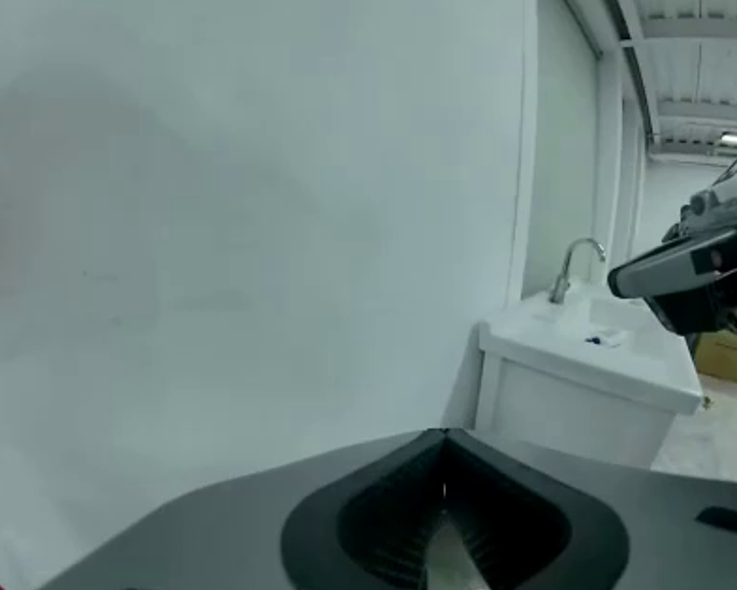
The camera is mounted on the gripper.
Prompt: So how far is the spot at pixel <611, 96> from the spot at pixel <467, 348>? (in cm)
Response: 239.6

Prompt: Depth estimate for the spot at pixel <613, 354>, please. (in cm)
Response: 47.2

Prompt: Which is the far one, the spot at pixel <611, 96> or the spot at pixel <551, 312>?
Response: spot at pixel <611, 96>

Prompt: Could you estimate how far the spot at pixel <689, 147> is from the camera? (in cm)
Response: 237.1

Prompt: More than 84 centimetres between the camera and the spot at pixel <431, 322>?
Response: no

